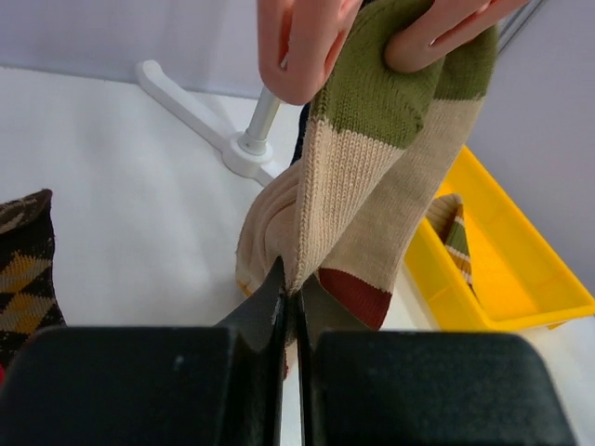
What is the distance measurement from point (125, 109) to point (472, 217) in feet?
1.786

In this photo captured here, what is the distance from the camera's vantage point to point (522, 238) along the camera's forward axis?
21.55 inches

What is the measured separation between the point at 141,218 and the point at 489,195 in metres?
0.528

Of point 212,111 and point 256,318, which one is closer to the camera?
point 256,318

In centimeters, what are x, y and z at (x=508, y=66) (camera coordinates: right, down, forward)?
(43.2, -32.7, 74.4)

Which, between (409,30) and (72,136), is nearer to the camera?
(409,30)

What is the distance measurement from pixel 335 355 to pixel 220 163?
424 millimetres

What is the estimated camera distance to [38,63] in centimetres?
42.0

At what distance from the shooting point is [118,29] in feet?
1.405

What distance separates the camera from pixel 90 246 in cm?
30.1

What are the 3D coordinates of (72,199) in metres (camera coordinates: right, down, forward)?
(-0.202, -0.023, 0.324)

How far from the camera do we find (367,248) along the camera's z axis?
165 millimetres

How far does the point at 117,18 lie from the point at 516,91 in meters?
0.727

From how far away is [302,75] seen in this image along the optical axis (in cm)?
9.5

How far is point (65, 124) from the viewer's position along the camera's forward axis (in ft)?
1.237

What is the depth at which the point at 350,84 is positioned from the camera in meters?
0.111

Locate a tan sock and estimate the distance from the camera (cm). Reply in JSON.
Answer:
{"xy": [372, 177], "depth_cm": 12.1}

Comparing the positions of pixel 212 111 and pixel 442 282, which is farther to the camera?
pixel 212 111
